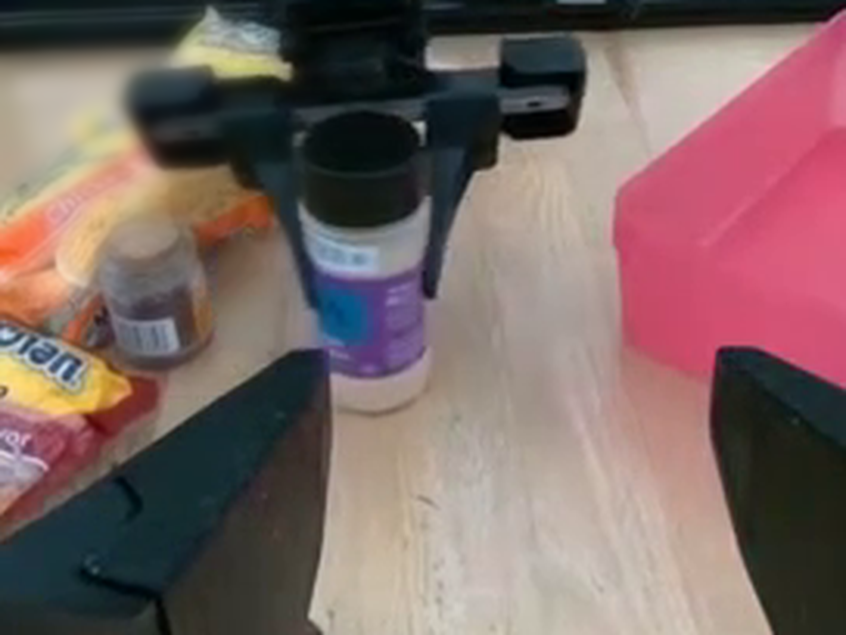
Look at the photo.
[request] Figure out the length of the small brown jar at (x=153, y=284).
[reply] roughly 62 mm
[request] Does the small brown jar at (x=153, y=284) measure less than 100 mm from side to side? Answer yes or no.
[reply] yes
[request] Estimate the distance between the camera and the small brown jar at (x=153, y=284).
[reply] roughly 395 mm
